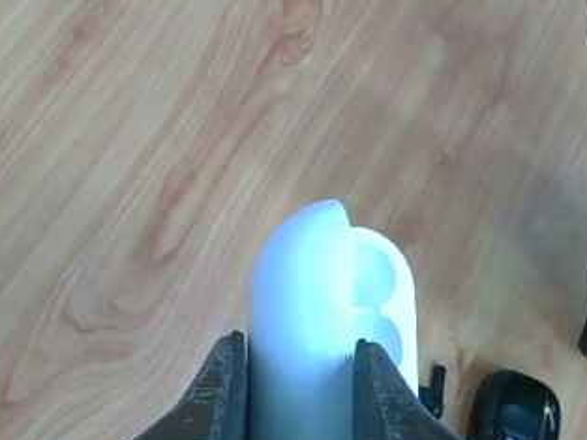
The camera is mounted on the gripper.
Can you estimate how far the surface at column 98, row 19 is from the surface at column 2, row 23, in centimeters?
4 centimeters

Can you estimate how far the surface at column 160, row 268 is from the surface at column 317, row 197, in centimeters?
9 centimeters

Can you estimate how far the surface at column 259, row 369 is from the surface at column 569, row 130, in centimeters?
39 centimeters

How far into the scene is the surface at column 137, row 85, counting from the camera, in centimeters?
38 centimeters

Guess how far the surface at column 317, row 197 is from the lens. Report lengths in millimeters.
395 millimeters

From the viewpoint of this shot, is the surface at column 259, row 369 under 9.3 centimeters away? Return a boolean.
false

